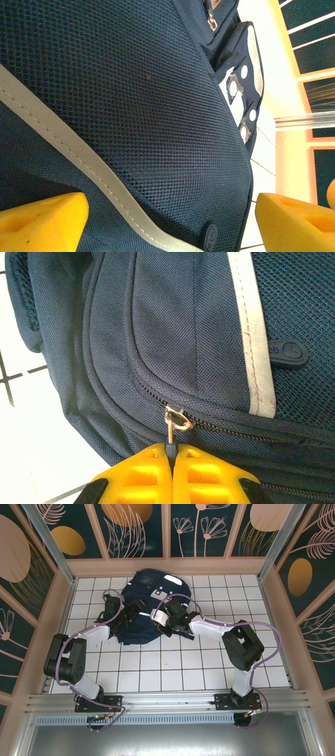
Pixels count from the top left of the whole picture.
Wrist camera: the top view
Farther one, the spot at (146, 112) or the spot at (286, 106)? Use a full sentence.

Of the pair the spot at (146, 112) and the spot at (286, 106), the one farther out is the spot at (286, 106).

I need the depth offset of the spot at (258, 157) relative to the spot at (80, 109), please. Round it. Use a full sentence.

How much farther the spot at (258, 157) is than the spot at (80, 109) from the camera: 19 in.

Camera-to-spot at (89, 67) range? Round it. Use a full sentence.

From the viewpoint of this photo, the spot at (89, 67) is 4 in away.

Checking: how far is the spot at (106, 24) from my camera right now? Round it. Use a full sentence.

The range from the camera to the spot at (106, 24) is 4 in.

What's the camera depth reading for the spot at (21, 214)? Round it. Use a full sentence.

The camera sees the spot at (21, 214) at a depth of 3 in.

Can you estimate how far the spot at (286, 106) is from the spot at (21, 214)? Round it. Use a full sentence.

Going straight from the spot at (21, 214) to the spot at (286, 106) covers 30 in.

